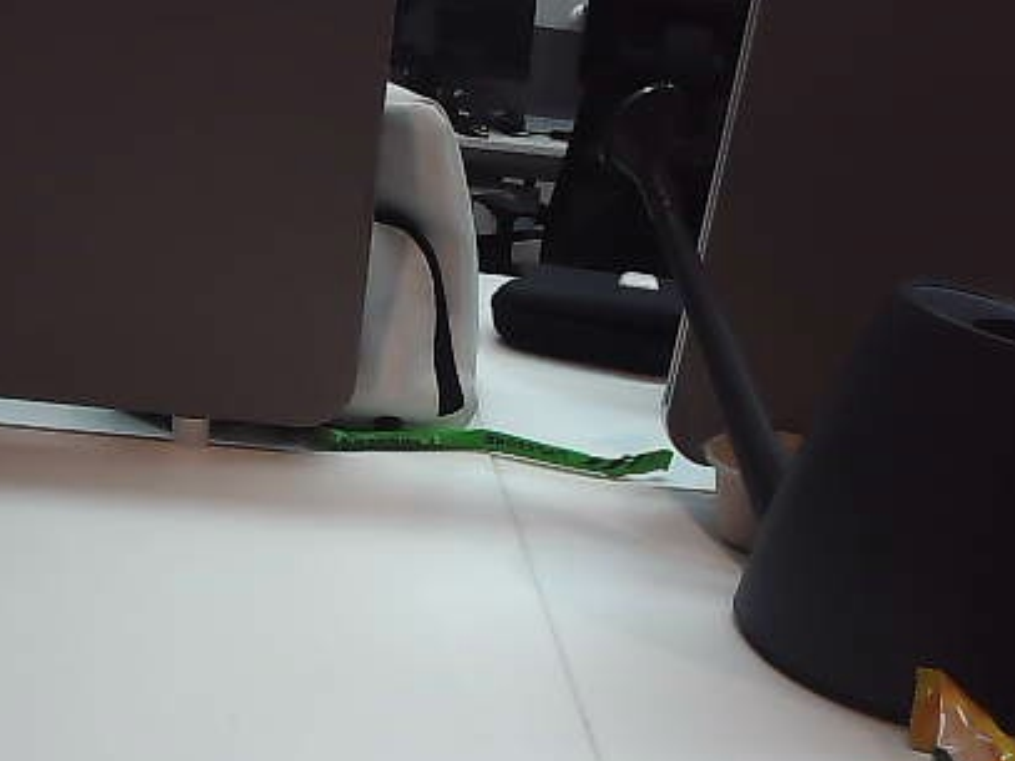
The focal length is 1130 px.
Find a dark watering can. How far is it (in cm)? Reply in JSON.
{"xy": [936, 532], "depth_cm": 47.9}
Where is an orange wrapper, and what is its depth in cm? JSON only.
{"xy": [998, 759], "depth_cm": 45.4}
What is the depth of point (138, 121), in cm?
64.1
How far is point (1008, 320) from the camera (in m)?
0.495
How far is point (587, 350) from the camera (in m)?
1.066
